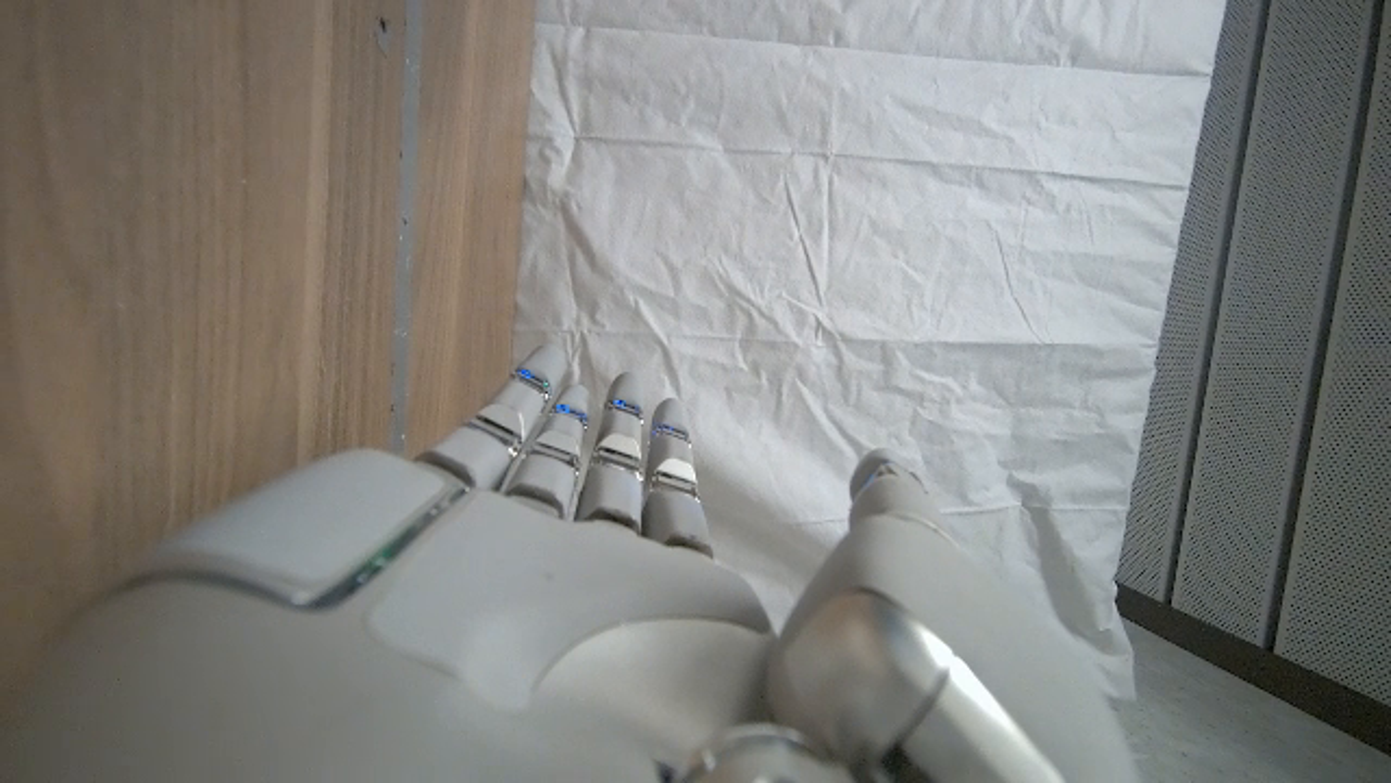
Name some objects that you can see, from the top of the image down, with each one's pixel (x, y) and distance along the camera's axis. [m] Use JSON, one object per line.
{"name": "wooden panel", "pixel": [477, 53], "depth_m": 0.374}
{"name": "white cloth", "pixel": [942, 233], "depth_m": 0.589}
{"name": "gray perforated panel", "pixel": [1150, 536], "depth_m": 1.294}

